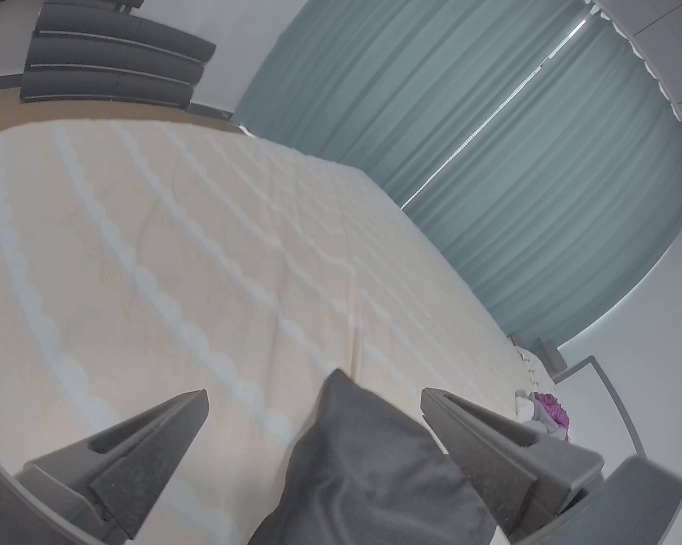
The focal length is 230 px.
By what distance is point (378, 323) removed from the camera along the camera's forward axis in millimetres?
314

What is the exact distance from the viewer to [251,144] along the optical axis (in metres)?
0.431

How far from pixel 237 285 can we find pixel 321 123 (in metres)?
1.730

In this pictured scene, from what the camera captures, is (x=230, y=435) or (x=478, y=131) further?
(x=478, y=131)

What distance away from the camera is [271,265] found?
234mm

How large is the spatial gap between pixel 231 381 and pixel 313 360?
0.076 metres

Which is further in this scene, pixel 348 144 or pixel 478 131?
pixel 348 144

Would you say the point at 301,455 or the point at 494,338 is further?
the point at 494,338

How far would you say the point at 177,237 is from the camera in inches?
6.73

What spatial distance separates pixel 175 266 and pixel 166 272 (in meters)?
0.010

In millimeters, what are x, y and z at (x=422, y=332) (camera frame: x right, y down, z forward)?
(147, 106, 400)

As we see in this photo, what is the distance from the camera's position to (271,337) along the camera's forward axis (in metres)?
0.177

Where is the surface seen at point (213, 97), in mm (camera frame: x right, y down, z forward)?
(-966, -1408, 1413)

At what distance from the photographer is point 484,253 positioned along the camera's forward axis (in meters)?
1.466

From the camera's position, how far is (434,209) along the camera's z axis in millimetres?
1485

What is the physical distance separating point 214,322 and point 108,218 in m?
0.125

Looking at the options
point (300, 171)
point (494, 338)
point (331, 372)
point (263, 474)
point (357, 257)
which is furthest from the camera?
point (494, 338)

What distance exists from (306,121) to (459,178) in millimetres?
1145

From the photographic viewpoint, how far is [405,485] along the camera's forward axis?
14.6 cm

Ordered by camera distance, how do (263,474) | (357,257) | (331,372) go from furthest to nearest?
(357,257), (331,372), (263,474)

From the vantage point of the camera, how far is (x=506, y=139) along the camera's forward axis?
118.4cm

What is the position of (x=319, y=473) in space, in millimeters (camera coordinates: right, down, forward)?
(-11, 125, 116)

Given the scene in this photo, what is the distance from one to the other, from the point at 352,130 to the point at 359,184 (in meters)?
0.822
